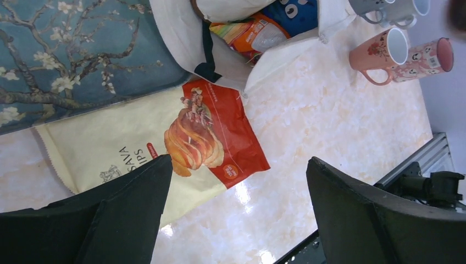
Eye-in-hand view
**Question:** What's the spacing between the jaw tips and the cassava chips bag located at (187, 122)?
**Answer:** Roughly 0.239 m.

